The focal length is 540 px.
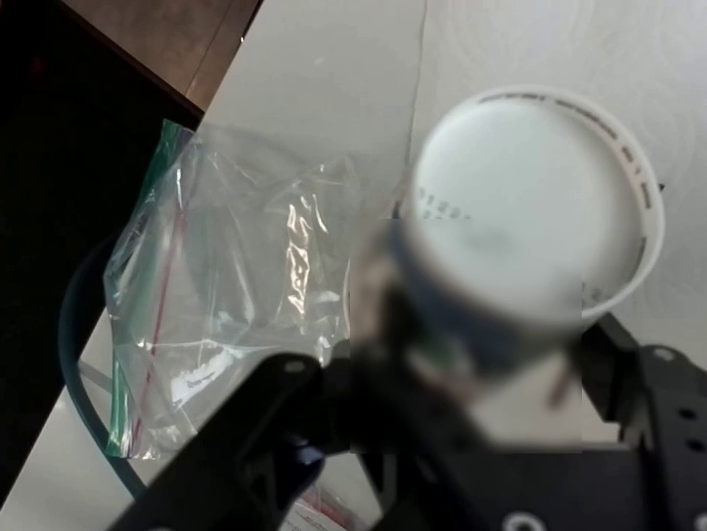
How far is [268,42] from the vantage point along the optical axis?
25.3 centimetres

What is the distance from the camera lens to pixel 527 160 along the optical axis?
0.12 m

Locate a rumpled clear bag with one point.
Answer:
(230, 295)

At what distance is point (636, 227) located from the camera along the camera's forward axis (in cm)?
12.0

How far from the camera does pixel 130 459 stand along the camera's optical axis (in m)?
0.38

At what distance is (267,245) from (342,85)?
0.09m

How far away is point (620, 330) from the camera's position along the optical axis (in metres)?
0.13

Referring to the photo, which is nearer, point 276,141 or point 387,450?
point 387,450

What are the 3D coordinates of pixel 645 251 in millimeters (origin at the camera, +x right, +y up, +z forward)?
(66, 3, 119)

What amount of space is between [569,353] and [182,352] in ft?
0.81

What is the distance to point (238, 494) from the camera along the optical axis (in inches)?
3.32

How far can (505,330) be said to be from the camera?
0.12m

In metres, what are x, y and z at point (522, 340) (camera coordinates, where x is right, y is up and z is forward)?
(0.039, -0.017, 0.121)

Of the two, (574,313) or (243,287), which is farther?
(243,287)

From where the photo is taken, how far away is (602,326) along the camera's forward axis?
0.14 m

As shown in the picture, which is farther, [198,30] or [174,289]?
[198,30]

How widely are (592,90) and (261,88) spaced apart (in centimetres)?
15.0

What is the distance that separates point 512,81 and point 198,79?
109.3 centimetres
